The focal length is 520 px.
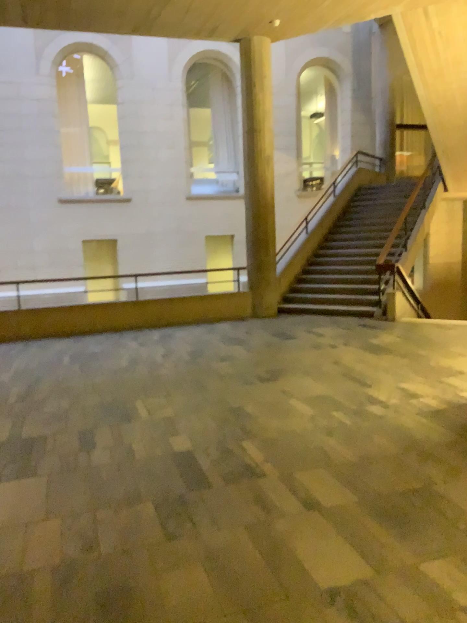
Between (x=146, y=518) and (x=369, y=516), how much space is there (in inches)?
47.6

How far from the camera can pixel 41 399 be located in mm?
4836

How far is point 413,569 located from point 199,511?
3.75 feet

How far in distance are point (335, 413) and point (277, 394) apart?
70 centimetres

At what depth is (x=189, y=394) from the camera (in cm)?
494

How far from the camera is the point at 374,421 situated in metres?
4.15

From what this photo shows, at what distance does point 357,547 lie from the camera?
2.52m

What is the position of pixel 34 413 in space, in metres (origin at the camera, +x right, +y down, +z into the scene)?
(-1.72, 0.94, 4.50)

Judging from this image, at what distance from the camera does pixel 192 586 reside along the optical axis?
229 cm

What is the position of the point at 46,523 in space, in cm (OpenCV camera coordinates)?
(-101, 119, 282)

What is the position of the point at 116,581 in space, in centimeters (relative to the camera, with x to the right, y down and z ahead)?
(-52, 124, 234)

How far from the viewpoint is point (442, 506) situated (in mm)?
2850

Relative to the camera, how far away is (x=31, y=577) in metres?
2.38

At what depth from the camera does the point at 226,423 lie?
165 inches

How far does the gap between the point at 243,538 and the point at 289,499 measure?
1.52ft

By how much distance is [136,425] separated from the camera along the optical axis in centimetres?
421
